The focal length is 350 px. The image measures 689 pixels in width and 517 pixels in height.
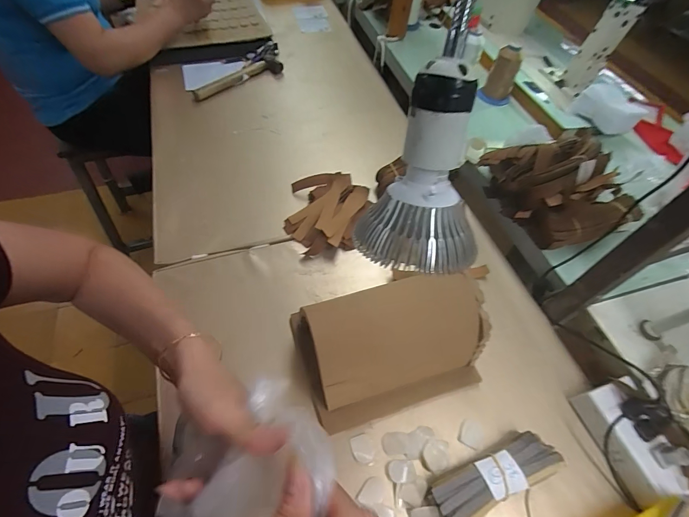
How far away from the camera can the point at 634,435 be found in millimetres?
393

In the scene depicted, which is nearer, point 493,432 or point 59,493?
point 59,493

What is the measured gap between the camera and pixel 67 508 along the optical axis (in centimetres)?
20.8

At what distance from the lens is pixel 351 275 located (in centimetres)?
52.2

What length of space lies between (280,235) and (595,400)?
1.553 ft

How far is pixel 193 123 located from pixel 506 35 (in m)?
0.76

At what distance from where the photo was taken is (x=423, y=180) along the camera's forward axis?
0.23 metres

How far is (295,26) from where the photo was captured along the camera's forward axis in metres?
0.86

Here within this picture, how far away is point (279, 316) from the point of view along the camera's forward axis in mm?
487

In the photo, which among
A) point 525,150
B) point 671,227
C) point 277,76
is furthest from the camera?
point 277,76

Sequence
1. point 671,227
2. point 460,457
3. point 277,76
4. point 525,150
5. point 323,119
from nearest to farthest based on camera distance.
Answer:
point 671,227 → point 460,457 → point 525,150 → point 323,119 → point 277,76

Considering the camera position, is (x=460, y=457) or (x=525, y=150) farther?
(x=525, y=150)

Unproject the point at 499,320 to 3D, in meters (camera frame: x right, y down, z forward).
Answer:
(0.216, 0.087, 0.492)

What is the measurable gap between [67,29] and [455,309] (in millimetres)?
858

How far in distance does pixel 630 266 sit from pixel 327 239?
36.7cm

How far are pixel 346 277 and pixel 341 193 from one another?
0.14 m

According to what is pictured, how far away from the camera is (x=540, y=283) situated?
525 mm

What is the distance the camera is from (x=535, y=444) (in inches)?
14.97

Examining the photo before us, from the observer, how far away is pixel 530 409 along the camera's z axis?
17.15 inches

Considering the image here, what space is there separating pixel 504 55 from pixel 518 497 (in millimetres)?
713

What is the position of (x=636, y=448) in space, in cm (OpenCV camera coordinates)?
(32.1, 20.9, 38.7)

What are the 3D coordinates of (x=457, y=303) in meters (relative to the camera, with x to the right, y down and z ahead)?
(0.128, 0.051, 0.398)

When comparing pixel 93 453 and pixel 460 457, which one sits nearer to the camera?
pixel 93 453
